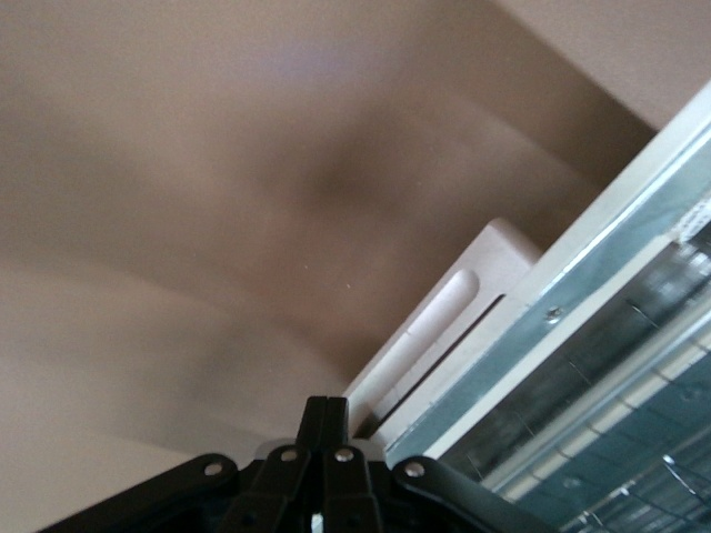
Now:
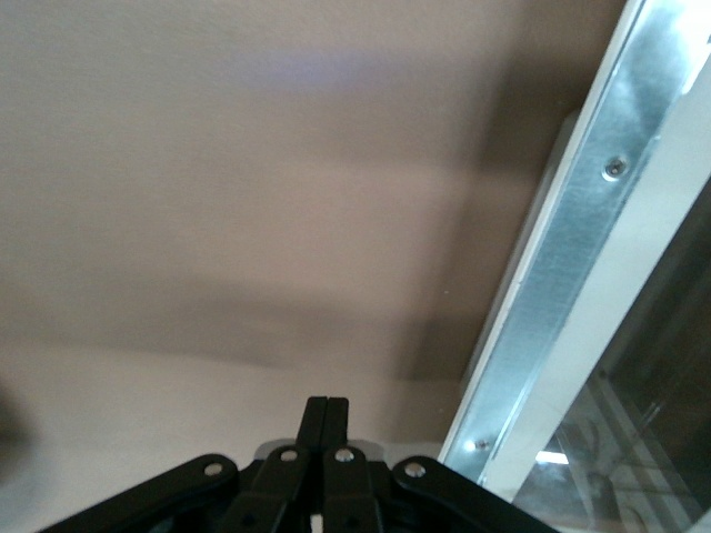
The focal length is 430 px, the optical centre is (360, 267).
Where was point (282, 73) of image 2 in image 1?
[228, 35]
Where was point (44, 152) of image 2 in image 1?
out of view
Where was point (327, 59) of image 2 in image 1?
[270, 41]
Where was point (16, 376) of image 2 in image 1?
out of view
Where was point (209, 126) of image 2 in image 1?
[144, 49]
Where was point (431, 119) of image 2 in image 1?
[336, 123]
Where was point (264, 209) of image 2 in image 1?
[170, 143]
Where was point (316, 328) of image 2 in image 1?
[180, 266]
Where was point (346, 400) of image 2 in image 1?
on the gripper
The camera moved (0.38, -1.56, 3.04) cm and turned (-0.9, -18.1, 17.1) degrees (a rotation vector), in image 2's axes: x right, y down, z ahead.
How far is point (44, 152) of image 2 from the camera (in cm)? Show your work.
In image 1: out of view, so can't triangulate
Depth by eye ≈ 15.4 cm
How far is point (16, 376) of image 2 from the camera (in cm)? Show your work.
In image 1: out of view, so can't triangulate
Depth by eye ≈ 21.0 cm
